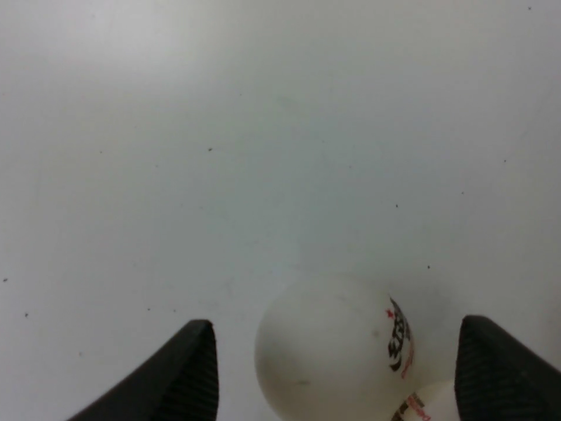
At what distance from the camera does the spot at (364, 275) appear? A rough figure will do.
About 16 cm.
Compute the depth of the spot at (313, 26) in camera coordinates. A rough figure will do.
About 17 cm.
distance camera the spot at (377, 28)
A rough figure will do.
About 17 cm.
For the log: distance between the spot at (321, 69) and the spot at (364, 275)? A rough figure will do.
About 6 cm.
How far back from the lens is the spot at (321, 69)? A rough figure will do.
About 17 cm.
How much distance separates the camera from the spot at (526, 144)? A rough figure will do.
About 16 cm.
